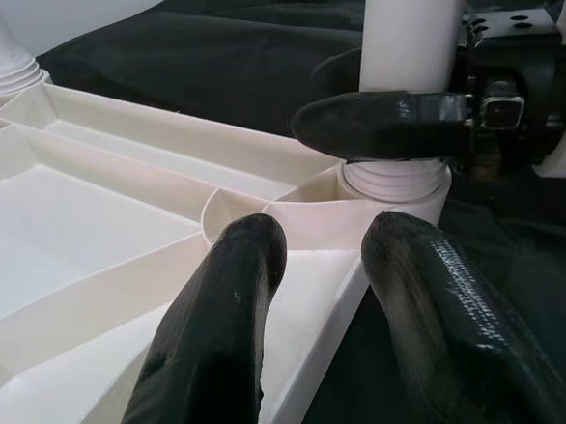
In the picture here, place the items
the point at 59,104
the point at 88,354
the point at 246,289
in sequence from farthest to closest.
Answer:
the point at 59,104
the point at 88,354
the point at 246,289

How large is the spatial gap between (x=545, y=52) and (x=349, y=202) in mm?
86

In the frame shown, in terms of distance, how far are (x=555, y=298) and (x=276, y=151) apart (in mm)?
157

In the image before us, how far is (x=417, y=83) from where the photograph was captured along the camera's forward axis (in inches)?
6.02

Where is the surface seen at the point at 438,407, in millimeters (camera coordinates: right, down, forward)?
(24, 31, 61)

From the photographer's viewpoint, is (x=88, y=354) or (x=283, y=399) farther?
(x=88, y=354)

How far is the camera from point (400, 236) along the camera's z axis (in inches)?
3.20

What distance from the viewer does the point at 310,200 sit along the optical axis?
191 millimetres

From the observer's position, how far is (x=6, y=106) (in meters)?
0.288

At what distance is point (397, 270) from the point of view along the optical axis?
0.077 metres

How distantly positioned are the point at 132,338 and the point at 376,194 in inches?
4.73

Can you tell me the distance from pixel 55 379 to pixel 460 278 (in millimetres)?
163

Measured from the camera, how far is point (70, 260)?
204 mm

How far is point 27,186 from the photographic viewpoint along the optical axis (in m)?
0.262

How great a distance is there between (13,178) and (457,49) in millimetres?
281

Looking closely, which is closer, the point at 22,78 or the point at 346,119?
the point at 346,119

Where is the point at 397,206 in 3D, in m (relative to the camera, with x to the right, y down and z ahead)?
(0.049, -0.003, 0.169)

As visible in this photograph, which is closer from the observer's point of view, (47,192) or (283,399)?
(283,399)

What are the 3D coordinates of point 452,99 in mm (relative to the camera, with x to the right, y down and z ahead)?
(58, -39, 134)

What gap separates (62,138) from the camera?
0.253 metres

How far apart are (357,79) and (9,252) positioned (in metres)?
0.205

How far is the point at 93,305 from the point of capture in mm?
170

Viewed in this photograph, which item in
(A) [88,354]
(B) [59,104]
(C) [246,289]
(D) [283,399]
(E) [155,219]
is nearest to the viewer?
(C) [246,289]
